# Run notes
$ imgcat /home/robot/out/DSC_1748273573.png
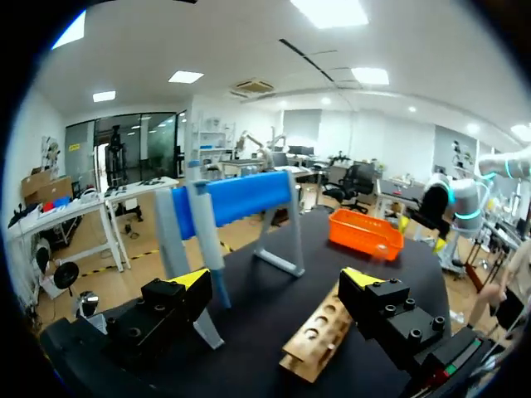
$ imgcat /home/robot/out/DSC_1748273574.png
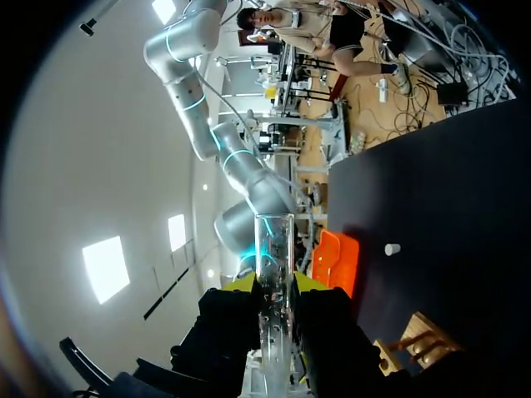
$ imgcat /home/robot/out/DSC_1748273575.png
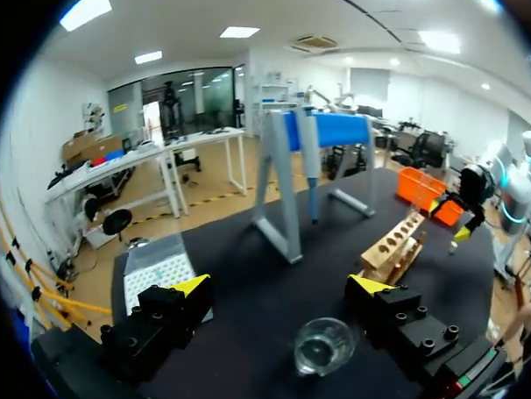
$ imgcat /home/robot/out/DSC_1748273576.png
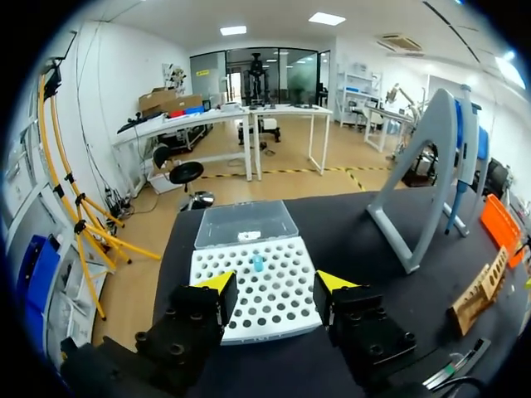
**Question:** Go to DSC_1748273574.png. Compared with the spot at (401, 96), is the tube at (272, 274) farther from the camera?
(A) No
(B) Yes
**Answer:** (A)

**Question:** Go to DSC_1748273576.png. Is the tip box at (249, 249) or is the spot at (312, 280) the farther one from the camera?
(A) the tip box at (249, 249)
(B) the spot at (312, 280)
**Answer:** (A)

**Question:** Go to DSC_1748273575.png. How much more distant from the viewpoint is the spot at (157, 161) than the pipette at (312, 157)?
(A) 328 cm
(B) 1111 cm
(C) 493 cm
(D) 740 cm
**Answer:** (A)

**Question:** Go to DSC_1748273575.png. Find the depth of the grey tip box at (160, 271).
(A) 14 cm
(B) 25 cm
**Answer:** (B)

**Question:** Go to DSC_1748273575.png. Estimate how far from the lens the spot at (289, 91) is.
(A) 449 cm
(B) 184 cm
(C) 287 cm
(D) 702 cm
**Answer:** (A)

